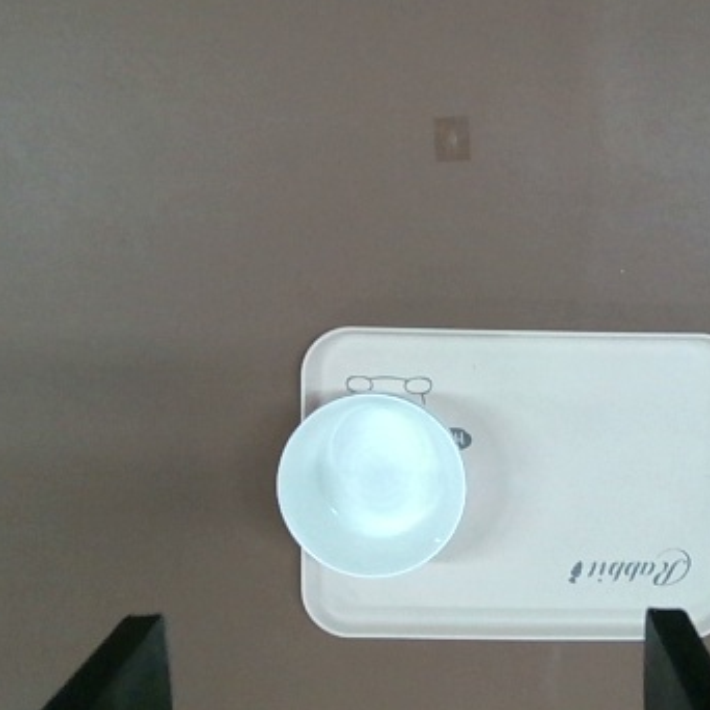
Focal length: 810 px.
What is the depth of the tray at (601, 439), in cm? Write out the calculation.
True size ≈ 22.0 cm
Edges: (523, 333), (523, 638)
Size in the image = 638 − 333 = 305 px
Depth = focal length × true size / size in the image = 810 × 22.0 / 305 = 58.4 cm
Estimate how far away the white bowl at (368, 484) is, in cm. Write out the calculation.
True size ≈ 11.8 cm
Edges: (277, 485), (463, 485)
Size in the image = 463 − 277 = 186 px
Depth = focal length × true size / size in the image = 810 × 11.8 / 186 = 51.4 cm
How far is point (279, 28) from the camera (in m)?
0.54
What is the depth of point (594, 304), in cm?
55.8
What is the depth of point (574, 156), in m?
0.55
